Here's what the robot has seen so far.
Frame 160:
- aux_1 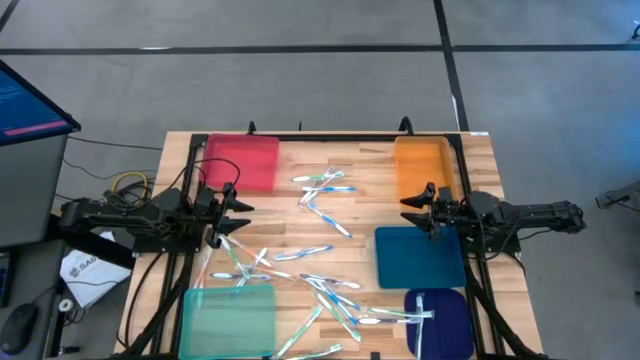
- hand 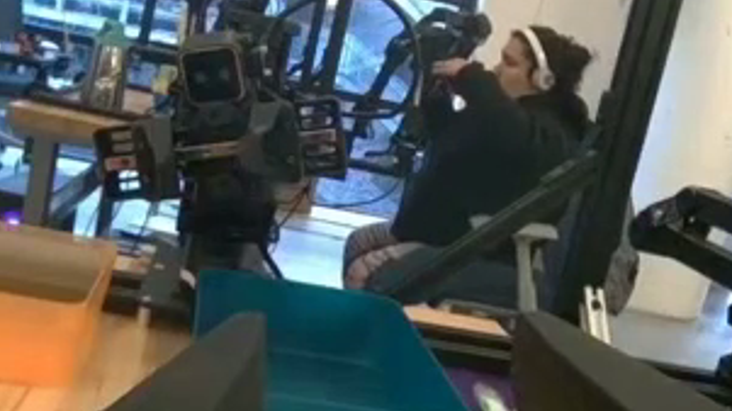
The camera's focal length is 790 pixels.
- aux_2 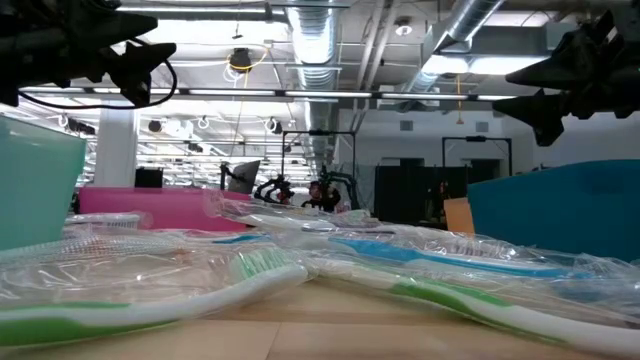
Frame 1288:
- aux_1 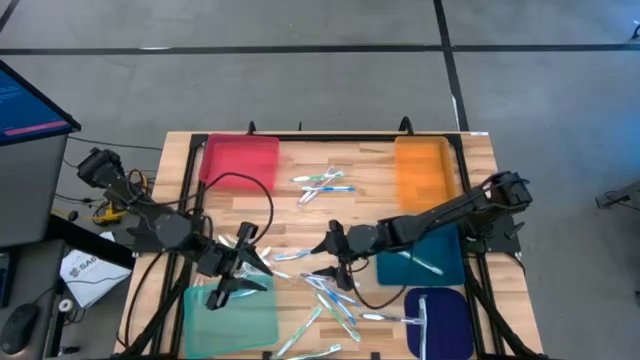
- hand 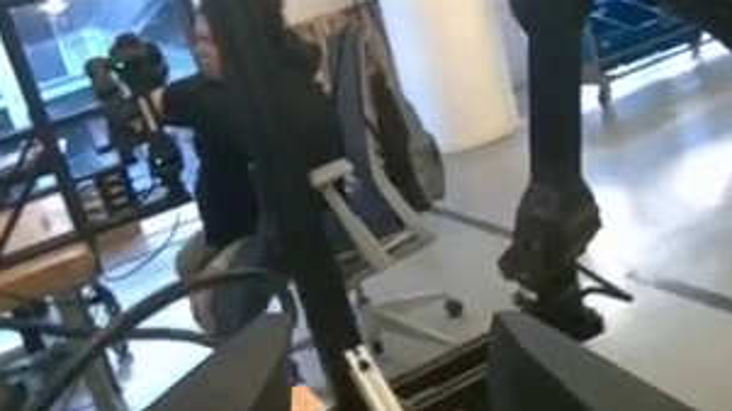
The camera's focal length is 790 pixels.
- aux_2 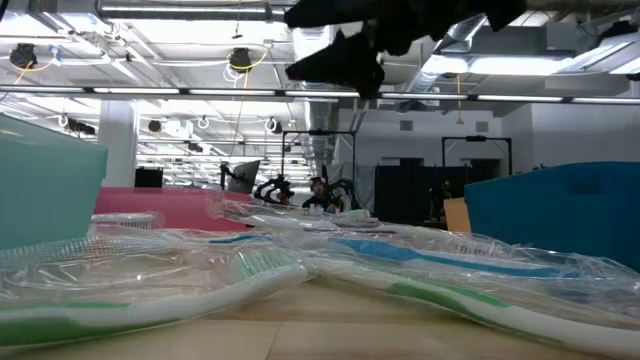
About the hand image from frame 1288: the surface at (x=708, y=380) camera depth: 86.0 inches
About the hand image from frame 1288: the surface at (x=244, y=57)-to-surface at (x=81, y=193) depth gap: 60.8 inches
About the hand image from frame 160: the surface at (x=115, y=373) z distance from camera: 24.1 inches
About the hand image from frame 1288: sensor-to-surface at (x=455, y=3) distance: 184.2 inches
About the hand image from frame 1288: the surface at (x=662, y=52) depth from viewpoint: 198.5 inches
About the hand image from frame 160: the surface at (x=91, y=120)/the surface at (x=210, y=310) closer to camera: the surface at (x=210, y=310)
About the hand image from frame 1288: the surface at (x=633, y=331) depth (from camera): 99.2 inches
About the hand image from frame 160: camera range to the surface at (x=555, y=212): 31.6 inches
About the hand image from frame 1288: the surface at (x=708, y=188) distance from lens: 135.4 inches
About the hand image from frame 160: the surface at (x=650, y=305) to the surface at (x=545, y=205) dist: 164.7 inches
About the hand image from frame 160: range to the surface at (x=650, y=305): 183.5 inches
